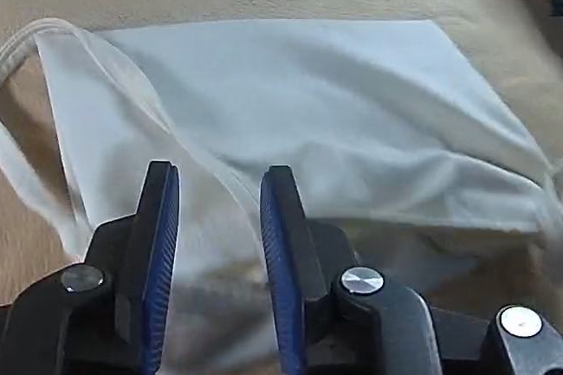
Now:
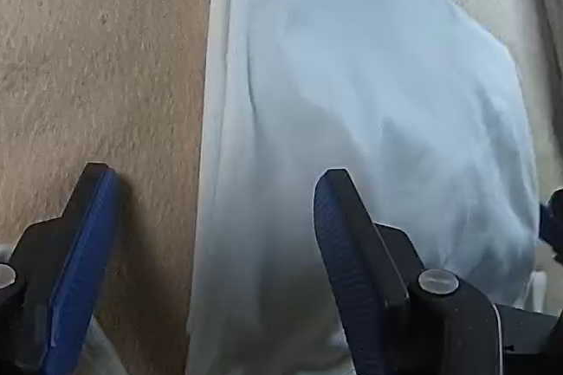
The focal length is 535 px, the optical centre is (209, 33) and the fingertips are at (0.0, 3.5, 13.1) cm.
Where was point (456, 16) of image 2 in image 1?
[337, 30]
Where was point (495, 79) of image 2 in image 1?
[407, 61]
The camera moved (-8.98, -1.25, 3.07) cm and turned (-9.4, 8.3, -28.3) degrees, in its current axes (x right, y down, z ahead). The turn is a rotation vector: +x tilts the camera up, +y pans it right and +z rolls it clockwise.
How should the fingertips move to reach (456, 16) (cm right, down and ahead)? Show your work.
Match in image 1: (337, 30)
Lens distortion: too large to triangulate
Estimated depth ≈ 24.9 cm
Right of the camera ≈ 12.5 cm
Down from the camera ≈ -0.8 cm
From the fingertips = (right, down, depth) - fingertips = (12.5, -0.8, 24.9) - (0.0, 3.5, 13.1) = (12.5, -4.3, 11.8) cm
Between the fingers? no
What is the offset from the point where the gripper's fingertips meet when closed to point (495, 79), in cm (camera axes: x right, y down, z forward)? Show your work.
Match in image 1: (407, 61)
Lens distortion: too large to triangulate
Estimated depth ≈ 25.2 cm
Right of the camera ≈ 15.0 cm
Down from the camera ≈ 2.4 cm
From the fingertips = (right, down, depth) - fingertips = (15.0, 2.4, 25.2) - (0.0, 3.5, 13.1) = (15.0, -1.1, 12.1) cm
Between the fingers? no
